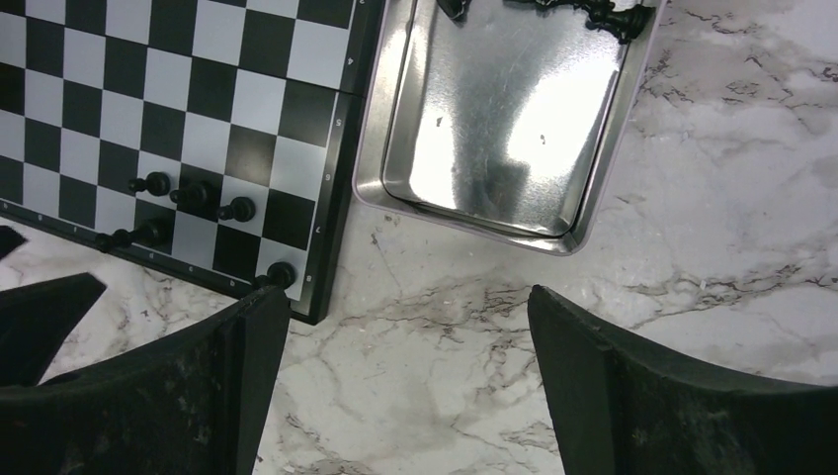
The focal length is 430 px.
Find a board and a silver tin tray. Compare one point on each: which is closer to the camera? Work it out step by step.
Board: at (196, 89), depth ≈ 25.7 cm
Silver tin tray: at (501, 96), depth ≈ 23.3 cm
Compare the depths: 23.3 < 25.7
Closer: silver tin tray
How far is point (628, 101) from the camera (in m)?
0.186
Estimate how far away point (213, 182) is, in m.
0.266
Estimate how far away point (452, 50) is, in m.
0.234
